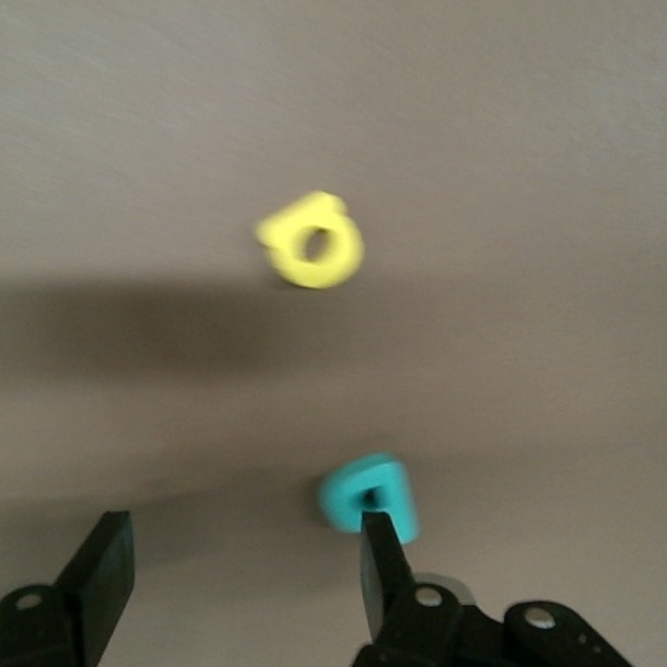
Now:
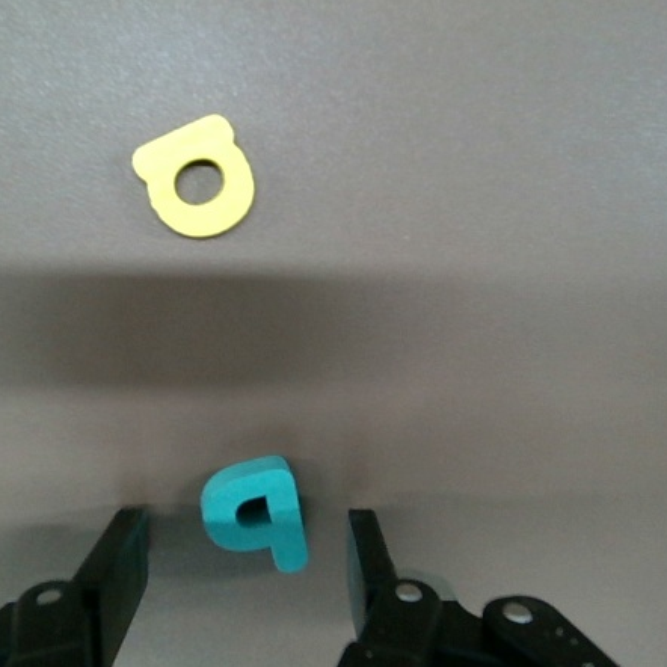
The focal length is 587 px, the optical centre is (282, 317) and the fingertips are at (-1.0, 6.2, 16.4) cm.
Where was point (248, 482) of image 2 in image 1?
[365, 475]
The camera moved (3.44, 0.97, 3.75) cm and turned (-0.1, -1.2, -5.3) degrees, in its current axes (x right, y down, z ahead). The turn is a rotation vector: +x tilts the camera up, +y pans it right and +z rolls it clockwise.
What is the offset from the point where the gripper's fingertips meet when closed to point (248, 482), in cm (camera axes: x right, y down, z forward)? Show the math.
In image 1: (365, 475)
Lens distortion: small
With the camera's turn undone = (365, 475) rotated by (0.1, 1.2, 5.3) degrees = (363, 482)
Disparity in x = 363 - 248 = 115 px
Pixels from centre = 363 - 282 = 81 px
Depth = (focal length * move right - pixels from centre * move ahead) / disparity = (587 * 3.44 - 81 * 3.75) / 115 = (2019.28 - 303.75) / 115 = 1715.53 / 115 = 14.9 cm
Right of the camera = (x - centre x) * depth / focal length = (248 - 282) * 14.9 / 587 = -0.9 cm
Down from the camera = (y - centre y) * depth / focal length = (482 - 317) * 14.9 / 587 = 4.2 cm
Offset = (right, down, depth) - fingertips = (-0.9, 4.2, 14.9) - (-1.0, 6.2, 16.4) = (0.1, -2.0, -1.5) cm
Between the fingers? no
